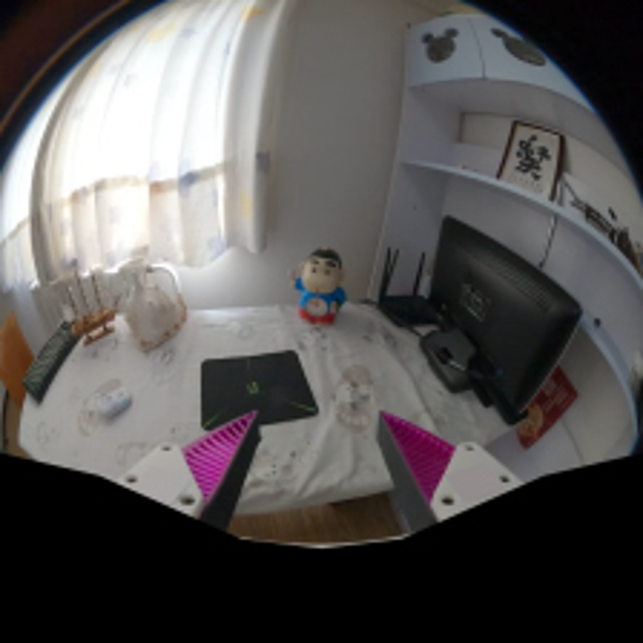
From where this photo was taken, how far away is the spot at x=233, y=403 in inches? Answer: roughly 19.6 in
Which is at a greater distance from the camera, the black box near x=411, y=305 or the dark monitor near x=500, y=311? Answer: the black box
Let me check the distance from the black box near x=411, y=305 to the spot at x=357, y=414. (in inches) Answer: roughly 19.9 in
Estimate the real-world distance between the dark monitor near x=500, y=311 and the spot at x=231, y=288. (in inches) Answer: roughly 37.1 in
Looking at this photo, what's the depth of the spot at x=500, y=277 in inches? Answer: roughly 18.6 in
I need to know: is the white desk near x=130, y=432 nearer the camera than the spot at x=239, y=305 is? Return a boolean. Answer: true
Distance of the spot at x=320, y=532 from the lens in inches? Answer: roughly 32.7 in
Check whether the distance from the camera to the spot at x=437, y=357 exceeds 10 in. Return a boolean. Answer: true
